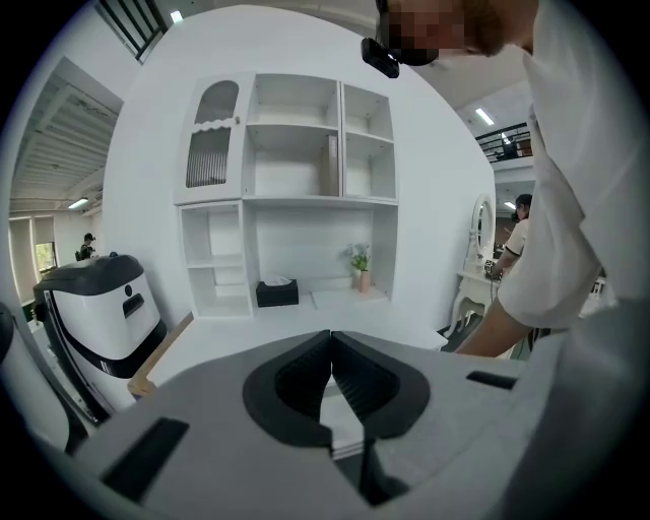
Query: Looking at this photo, is the point at (373, 293) or the point at (456, 308) farther from where the picture was taken?
Result: The point at (456, 308)
Query: What's the depth of the point at (337, 146) in this frame? (in centimeters) Roughly is fine.
Result: Roughly 57 cm
Query: Which object, the point at (428, 302) or the point at (438, 204), has more distance to the camera?
Result: The point at (428, 302)
Query: I need to know which is nearer the camera, the point at (370, 245) or the point at (398, 228).
Result: The point at (398, 228)
Query: How far apart, point to point, are the point at (438, 204) and the point at (456, 308)? (in centimeters) Roughly is fine.
Result: Roughly 109 cm
Query: Estimate the true distance between the point at (337, 146) and the point at (373, 293). (in centimeters) Roughly is fine.
Result: Roughly 78 cm
Query: Using depth, how far is the point at (370, 245) from the point at (398, 228)? (in centimeters) Roughly is fine.
Result: Roughly 26 cm
